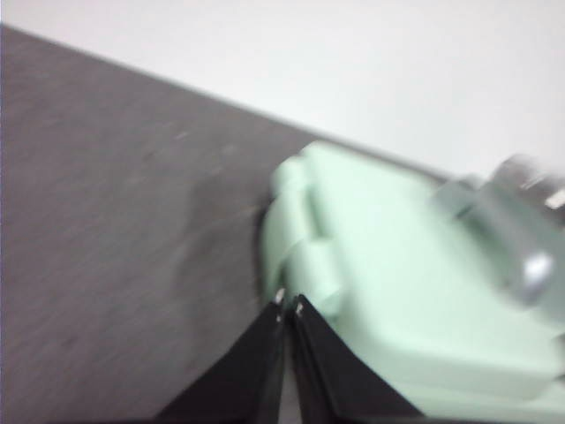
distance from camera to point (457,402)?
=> Looks like 25.9 centimetres.
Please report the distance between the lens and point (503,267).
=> 31.2 centimetres from the camera.
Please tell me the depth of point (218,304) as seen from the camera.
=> It's about 30.2 centimetres away.
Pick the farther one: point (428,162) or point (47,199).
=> That would be point (428,162).
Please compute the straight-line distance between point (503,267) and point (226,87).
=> I'd say 52.5 centimetres.
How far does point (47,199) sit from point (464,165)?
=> The distance is about 77.3 centimetres.
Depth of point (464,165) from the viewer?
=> Its depth is about 84.6 centimetres.
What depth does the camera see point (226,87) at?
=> Depth: 68.2 centimetres.
